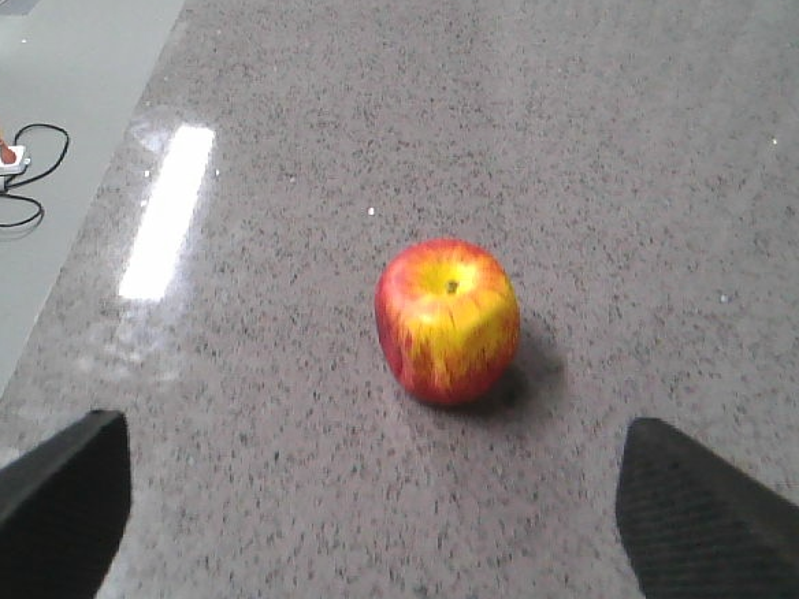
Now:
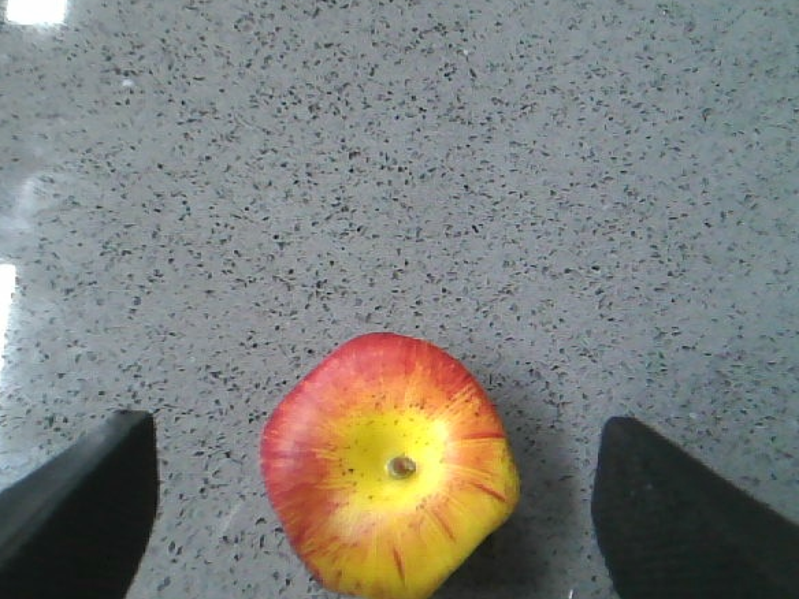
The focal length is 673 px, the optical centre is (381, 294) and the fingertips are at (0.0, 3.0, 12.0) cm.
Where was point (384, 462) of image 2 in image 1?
[443, 282]
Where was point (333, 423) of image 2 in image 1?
[415, 266]
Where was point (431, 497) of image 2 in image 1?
[468, 291]
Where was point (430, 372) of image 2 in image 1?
[465, 248]
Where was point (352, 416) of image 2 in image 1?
[425, 264]
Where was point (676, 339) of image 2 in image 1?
[626, 300]
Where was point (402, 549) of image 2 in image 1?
[453, 310]
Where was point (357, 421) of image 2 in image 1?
[428, 266]
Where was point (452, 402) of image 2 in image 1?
[477, 258]
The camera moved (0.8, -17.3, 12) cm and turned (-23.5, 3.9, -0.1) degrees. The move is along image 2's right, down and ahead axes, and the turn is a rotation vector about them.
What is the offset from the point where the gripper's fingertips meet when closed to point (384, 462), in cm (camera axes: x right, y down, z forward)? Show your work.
In image 1: (443, 282)
Lens distortion: small
Without the rotation = (443, 282) rotated by (23.5, -3.9, 0.1) degrees = (400, -12)
Parallax in y = -12 - 462 = -474 px
Pixels from centre = -12 - 294 = -306 px
Depth = (focal length × move down - pixels from centre × move ahead) / parallax = (673 × (-17.3) - (-306) × 12) / (-474) = (-11642.9 - (-3672)) / (-474) = -7970.9 / (-474) = 16.8 cm
Right of the camera = (x - centre x) × depth / focal length = (384 - 381) × 16.8 / 673 = 0.1 cm
Down from the camera = (y - centre y) × depth / focal length = (462 - 294) × 16.8 / 673 = 4.2 cm
From the fingertips = (right, down, depth) - fingertips = (0.1, 4.2, 16.8) - (0.0, 3.0, 12.0) = (0.1, 1.2, 4.8) cm
Would the fingertips close on that exact spot? no
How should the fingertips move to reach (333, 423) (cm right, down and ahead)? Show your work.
In image 1: (415, 266)
Lens distortion: small
Without the rotation = (415, 266) rotated by (23.5, -3.9, 0.1) degrees = (370, -32)
Parallax in y = -32 - 423 = -455 px
Pixels from centre = -32 - 294 = -326 px
Depth = (focal length × move down - pixels from centre × move ahead) / parallax = (673 × (-17.3) - (-326) × 12) / (-455) = (-11642.9 - (-3912)) / (-455) = -7730.9 / (-455) = 17.0 cm
Right of the camera = (x - centre x) × depth / focal length = (333 - 381) × 17.0 / 673 = -1.2 cm
Down from the camera = (y - centre y) × depth / focal length = (423 - 294) × 17.0 / 673 = 3.3 cm
From the fingertips = (right, down, depth) - fingertips = (-1.2, 3.3, 17.0) - (0.0, 3.0, 12.0) = (-1.2, 0.3, 5.0) cm
Would the fingertips close on that exact spot? no
